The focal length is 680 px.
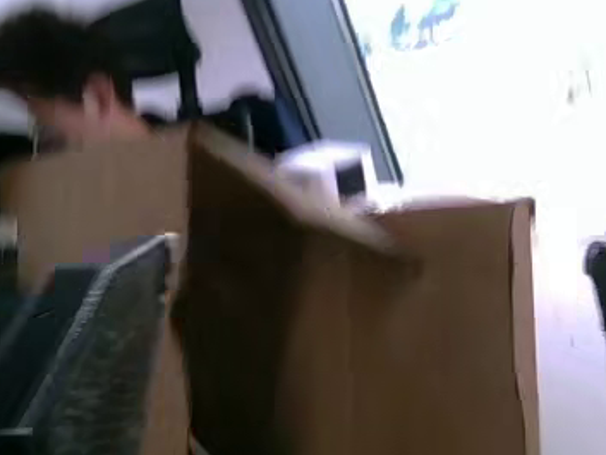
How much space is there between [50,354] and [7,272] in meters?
0.188

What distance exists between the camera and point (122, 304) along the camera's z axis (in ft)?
0.278

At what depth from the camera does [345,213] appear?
186 millimetres

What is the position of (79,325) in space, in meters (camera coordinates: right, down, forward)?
(-0.024, 0.011, 0.073)

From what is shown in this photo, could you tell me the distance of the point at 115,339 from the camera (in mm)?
82

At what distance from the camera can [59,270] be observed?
0.273ft

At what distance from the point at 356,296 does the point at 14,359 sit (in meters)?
0.131

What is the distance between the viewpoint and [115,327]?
82 mm

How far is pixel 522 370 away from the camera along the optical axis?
0.164 m

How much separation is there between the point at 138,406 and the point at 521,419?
0.107 m

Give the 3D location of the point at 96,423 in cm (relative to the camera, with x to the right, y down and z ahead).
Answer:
(-2.3, 2.2, 7.6)

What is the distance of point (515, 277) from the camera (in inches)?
6.57

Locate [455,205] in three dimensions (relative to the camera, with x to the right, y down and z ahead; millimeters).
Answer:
(40, -6, 174)

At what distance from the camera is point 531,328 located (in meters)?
0.166

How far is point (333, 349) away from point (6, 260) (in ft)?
0.414

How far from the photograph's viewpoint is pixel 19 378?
6.8 cm
